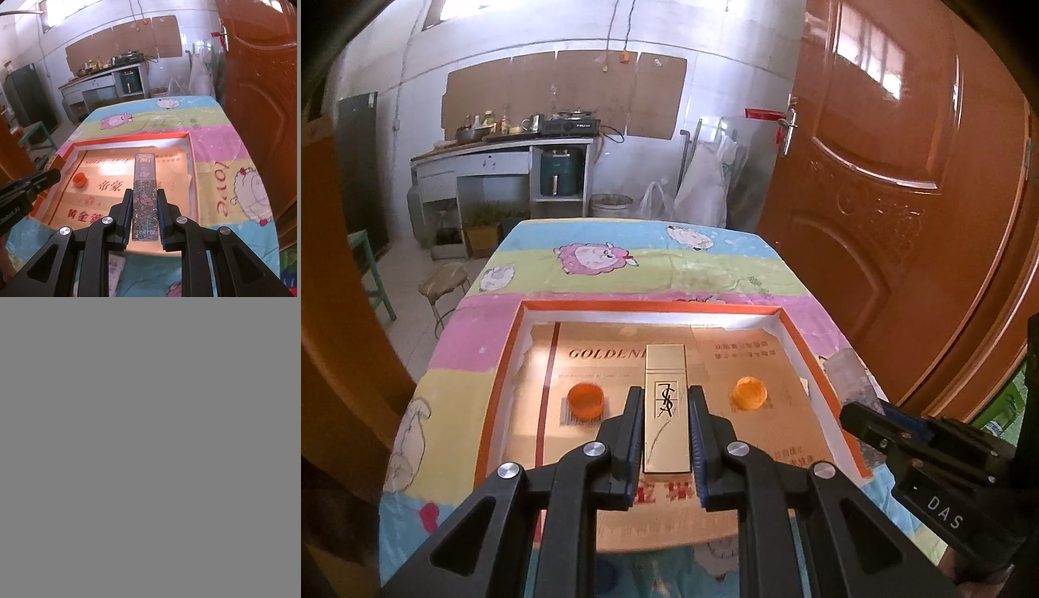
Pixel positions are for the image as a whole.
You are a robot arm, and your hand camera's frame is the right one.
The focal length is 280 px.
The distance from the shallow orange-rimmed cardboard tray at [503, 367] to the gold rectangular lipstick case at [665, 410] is 17.1 cm.
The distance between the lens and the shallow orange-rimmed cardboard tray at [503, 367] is 20.9 cm.
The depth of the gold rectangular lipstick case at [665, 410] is 10.8 cm.
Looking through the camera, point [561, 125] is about 112.9 cm away.
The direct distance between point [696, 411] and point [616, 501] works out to 4.5 cm.
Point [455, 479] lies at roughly 14.4 cm from the camera.
